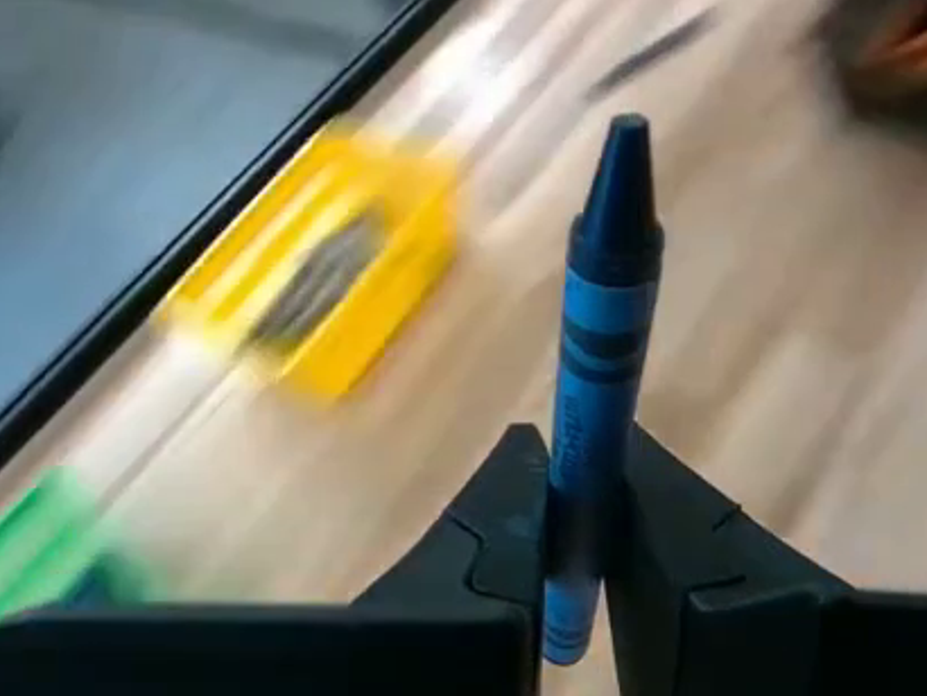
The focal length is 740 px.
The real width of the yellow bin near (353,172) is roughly 161 millimetres.
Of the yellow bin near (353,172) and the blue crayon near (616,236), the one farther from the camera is the yellow bin.
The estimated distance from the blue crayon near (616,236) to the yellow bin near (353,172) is 417 millimetres.
